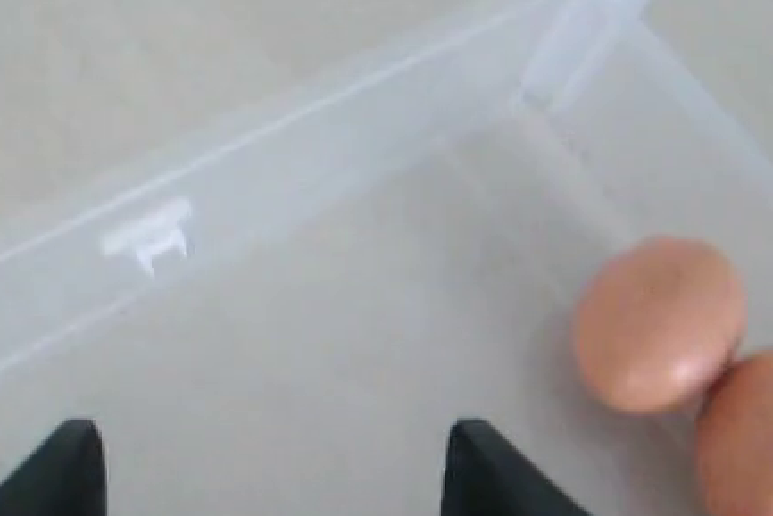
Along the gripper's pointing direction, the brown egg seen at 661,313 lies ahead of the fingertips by 0.129 metres.
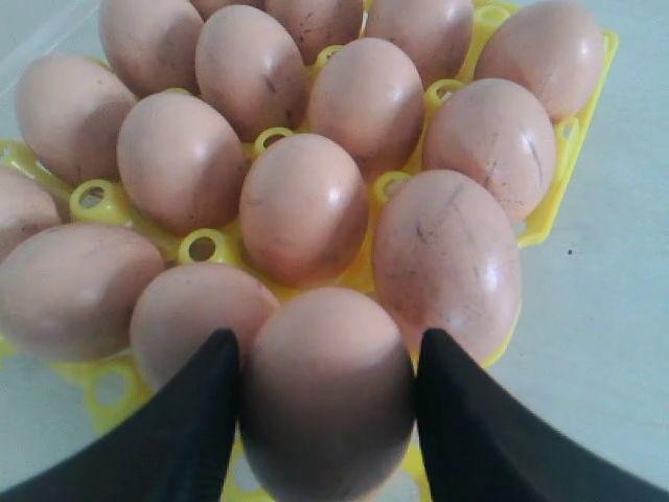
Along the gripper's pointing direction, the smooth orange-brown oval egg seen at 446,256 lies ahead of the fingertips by 0.022 metres.
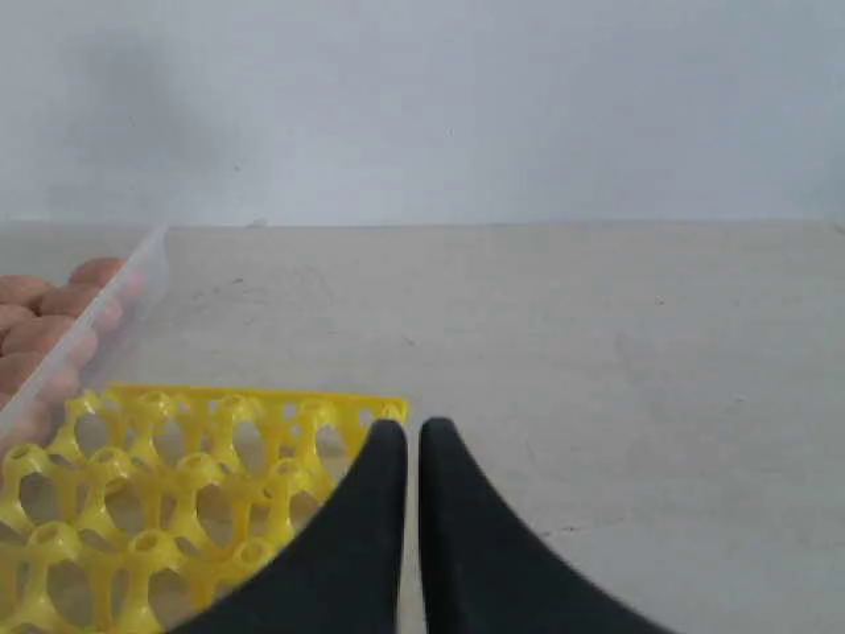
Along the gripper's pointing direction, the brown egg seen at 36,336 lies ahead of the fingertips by 0.306 metres.
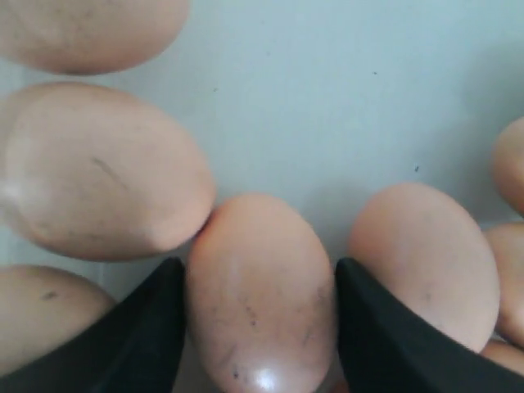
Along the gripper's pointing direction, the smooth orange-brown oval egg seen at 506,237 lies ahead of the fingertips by 0.012 metres.
